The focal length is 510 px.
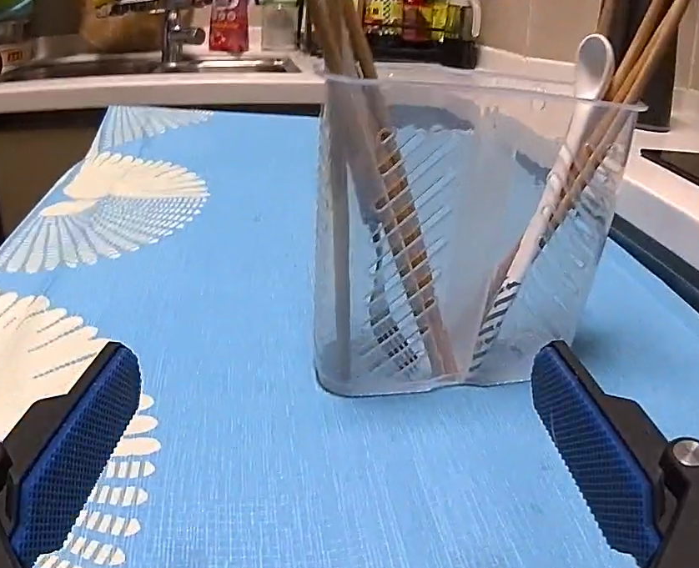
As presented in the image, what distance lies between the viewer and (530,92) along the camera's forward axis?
18.9cm

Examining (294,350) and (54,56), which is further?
(54,56)

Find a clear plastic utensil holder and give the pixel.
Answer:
[470,244]

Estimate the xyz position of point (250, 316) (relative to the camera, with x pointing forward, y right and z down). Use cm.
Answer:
(30.2, -5.8, 2.0)

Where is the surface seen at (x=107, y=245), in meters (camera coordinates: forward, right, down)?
(0.352, -0.180, -0.024)

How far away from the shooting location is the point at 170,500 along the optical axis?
18.6cm

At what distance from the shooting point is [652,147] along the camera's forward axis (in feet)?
1.88

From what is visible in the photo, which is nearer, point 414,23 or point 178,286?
point 178,286

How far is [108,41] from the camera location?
1.07 m

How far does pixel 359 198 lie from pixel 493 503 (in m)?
0.14

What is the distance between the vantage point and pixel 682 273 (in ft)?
1.20

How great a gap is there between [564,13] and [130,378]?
42.75 inches

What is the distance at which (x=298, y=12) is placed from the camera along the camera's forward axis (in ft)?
3.85

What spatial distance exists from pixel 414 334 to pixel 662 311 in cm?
21.0

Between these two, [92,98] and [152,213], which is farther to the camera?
[92,98]

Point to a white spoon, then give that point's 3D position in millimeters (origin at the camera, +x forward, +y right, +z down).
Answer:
[590, 69], at (218, 121, -102)

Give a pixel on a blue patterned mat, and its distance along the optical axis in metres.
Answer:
[253, 536], 0.178 metres

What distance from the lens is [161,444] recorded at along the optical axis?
0.691 ft

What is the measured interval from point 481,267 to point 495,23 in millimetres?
1006

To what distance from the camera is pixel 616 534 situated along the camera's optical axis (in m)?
0.07
